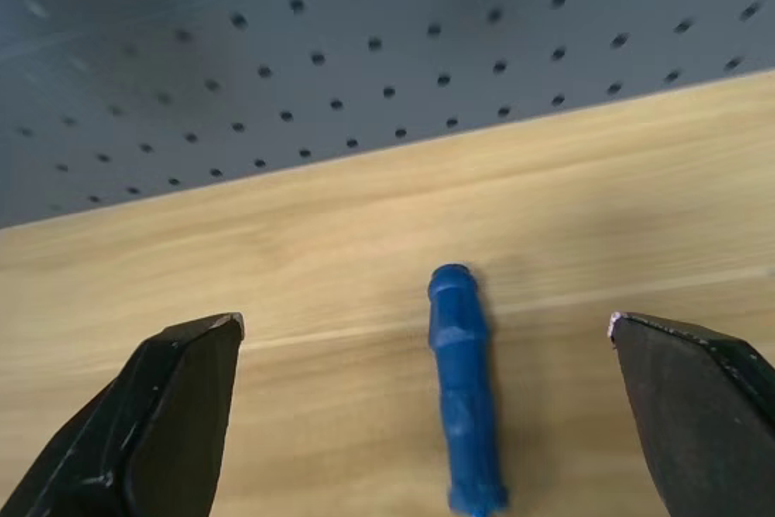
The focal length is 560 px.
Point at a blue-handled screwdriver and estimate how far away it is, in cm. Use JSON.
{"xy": [458, 329], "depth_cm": 19.3}
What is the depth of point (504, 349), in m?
0.20
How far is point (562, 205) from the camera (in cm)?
22.8
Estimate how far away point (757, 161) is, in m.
0.21
